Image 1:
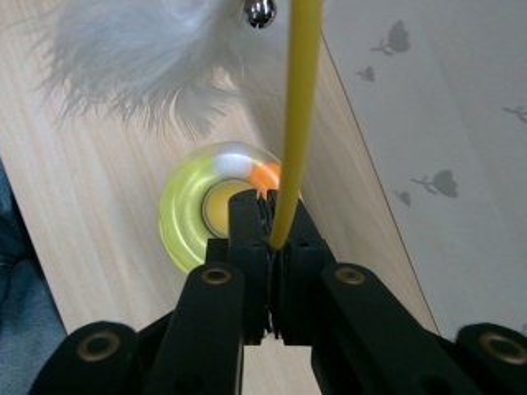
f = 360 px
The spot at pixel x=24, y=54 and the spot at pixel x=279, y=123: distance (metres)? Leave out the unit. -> 0.216
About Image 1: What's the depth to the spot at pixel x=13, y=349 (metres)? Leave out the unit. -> 0.270
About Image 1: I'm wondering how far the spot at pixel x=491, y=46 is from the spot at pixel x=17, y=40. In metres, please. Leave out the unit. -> 0.325
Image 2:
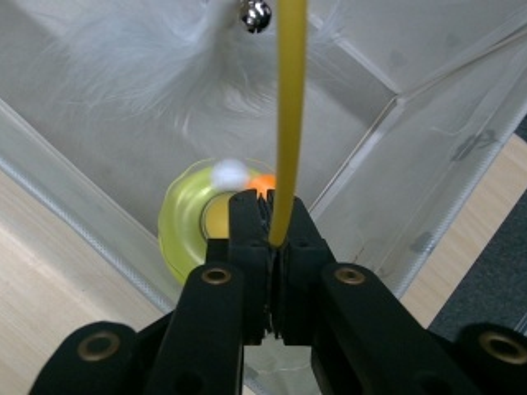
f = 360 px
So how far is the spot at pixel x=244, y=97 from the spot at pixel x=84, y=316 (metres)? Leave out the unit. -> 0.259
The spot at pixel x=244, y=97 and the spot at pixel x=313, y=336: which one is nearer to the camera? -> spot at pixel x=313, y=336
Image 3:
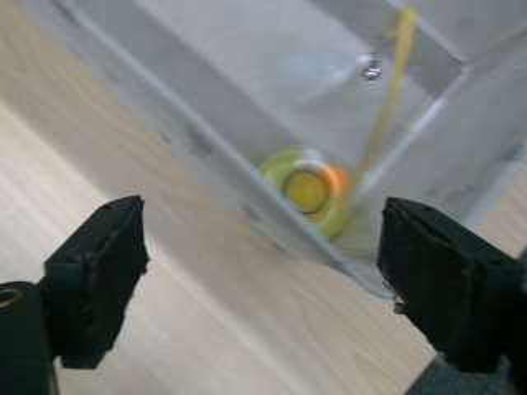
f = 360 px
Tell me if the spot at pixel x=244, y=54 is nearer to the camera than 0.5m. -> yes
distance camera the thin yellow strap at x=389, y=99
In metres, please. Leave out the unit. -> 0.379
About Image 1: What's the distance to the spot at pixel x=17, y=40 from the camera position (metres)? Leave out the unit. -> 0.271
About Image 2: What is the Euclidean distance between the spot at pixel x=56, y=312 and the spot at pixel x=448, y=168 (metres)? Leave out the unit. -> 0.334
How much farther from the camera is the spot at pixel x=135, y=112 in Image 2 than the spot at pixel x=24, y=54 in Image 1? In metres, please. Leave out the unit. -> 0.066
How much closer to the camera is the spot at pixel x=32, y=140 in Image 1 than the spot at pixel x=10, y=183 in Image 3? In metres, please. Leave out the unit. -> 0.074
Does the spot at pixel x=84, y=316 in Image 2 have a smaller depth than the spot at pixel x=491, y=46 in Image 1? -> no
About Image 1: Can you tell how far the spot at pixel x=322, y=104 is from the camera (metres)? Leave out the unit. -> 0.314
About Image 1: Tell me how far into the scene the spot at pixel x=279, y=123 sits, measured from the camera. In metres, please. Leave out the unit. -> 0.306
